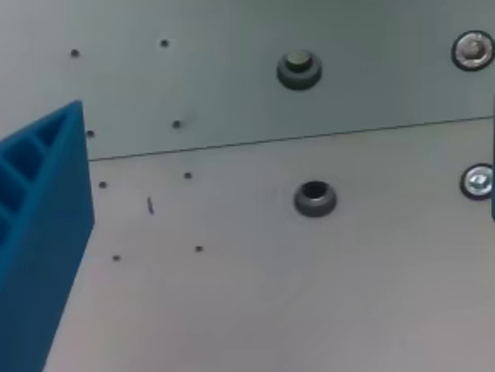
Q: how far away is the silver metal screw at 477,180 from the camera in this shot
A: 43.7 cm or so.
